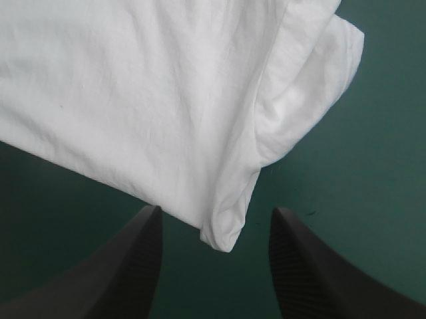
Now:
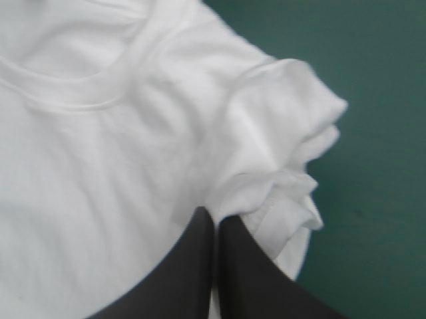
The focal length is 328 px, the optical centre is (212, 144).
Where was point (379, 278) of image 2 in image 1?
[364, 73]
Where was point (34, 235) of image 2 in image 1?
[83, 47]
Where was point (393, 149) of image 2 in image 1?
out of view
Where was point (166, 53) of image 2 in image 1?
out of view
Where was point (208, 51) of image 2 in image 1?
out of view
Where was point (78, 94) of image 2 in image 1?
out of view
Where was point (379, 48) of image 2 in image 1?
out of view
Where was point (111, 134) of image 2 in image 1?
out of view
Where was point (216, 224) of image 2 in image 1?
on the gripper
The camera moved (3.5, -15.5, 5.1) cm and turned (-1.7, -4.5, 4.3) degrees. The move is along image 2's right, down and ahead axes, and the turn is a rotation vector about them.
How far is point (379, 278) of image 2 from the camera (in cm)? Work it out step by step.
Same point in image 1: (364, 73)
Lens distortion: small
With the camera's turn undone = (364, 73) rotated by (1.7, 4.5, -4.3) degrees = (391, 47)
Shift in y = 47 - 278 = -231 px
Pixels from centre = 47 - 144 = -97 px
Depth = (focal length * move down - pixels from centre * move ahead) / shift = (328 * (-15.5) - (-97) * 5.1) / (-231) = (-5084 - (-494.7)) / (-231) = -4589.3 / (-231) = 19.9 cm
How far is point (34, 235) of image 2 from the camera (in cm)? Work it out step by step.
Same point in image 1: (83, 47)
Lens distortion: small
With the camera's turn undone = (83, 47) rotated by (1.7, 4.5, -4.3) degrees = (104, 48)
Shift in y = 48 - 235 = -187 px
Pixels from centre = 48 - 144 = -96 px
Depth = (focal length * move down - pixels from centre * move ahead) / shift = (328 * (-15.5) - (-96) * 5.1) / (-187) = (-5084 - (-489.6)) / (-187) = -4594.4 / (-187) = 24.6 cm
